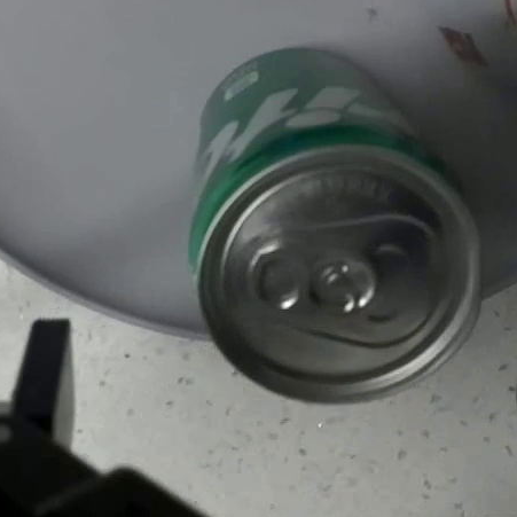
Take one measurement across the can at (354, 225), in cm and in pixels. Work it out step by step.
Real size ≈ 5.1 cm
Edge pixels: (193, 225), (475, 225)
Size in pixels = 475 − 193 = 282 px
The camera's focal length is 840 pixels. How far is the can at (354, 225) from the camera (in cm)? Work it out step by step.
Depth = focal length × real size / size in pixels = 840 × 5.1 / 282 = 15.2 cm
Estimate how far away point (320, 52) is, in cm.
23.9
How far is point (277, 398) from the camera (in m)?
0.285
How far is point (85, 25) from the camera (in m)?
0.244
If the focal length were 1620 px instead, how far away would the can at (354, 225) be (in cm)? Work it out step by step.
Depth = focal length × real size / size in pixels = 1620 × 5.1 / 282 = 29.3 cm
